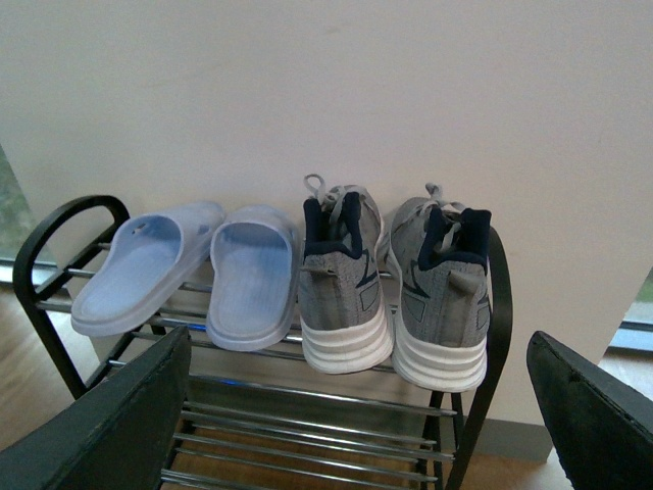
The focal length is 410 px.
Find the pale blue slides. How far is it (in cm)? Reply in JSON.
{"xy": [250, 271], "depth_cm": 44.7}
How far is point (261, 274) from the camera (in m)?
0.444
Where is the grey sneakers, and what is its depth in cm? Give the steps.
Position in the image: (342, 276)
Endpoints: (299, 276), (377, 269)
Size in the image = sqrt((377 - 299)^2 + (276 - 269)^2) = 78 px
True size ≈ 6.3 cm
Depth = focal length * true size / size in the image = 410 * 6.3 / 78 = 33.1 cm
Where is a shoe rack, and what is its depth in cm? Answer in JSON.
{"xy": [61, 219], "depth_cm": 44.0}
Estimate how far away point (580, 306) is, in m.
0.536
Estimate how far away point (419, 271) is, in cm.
31.5
